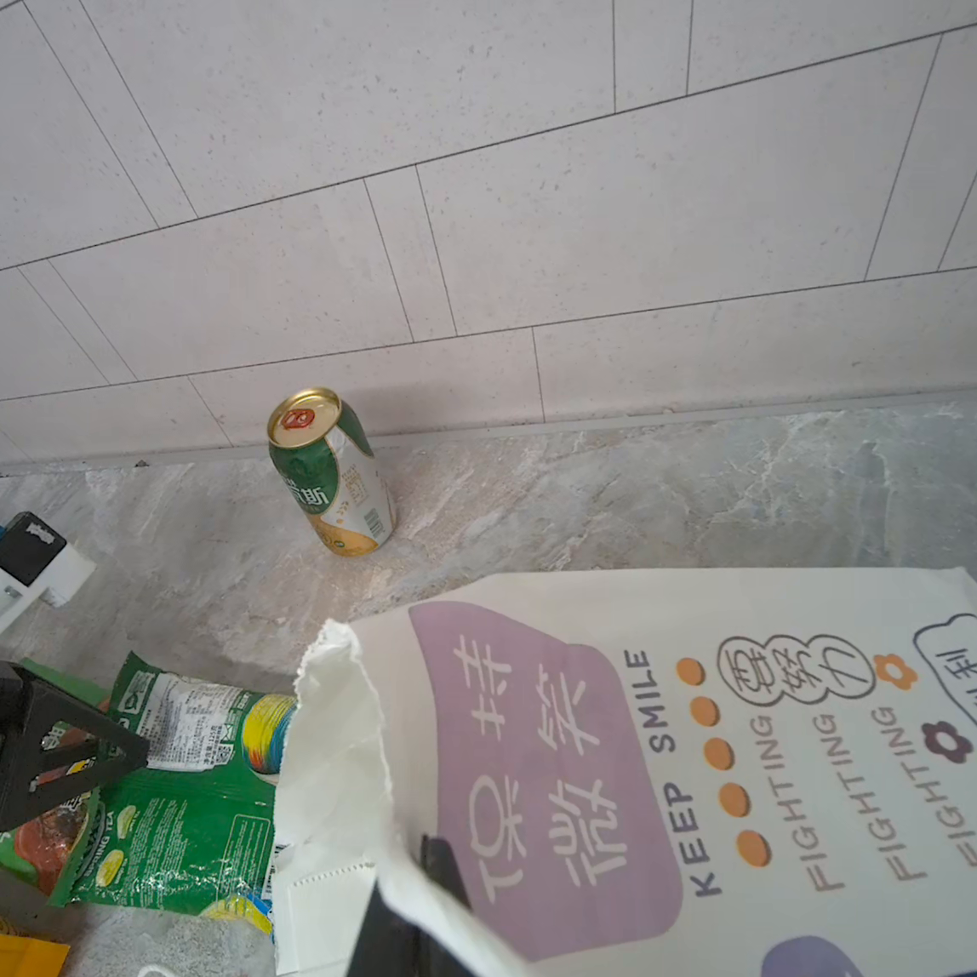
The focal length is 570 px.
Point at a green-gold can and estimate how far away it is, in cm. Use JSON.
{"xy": [323, 459], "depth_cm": 37.7}
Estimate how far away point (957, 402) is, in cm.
38.2
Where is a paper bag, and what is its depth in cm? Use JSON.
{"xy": [778, 796], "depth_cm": 15.4}
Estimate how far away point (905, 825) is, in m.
0.152
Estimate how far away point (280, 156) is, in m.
0.384
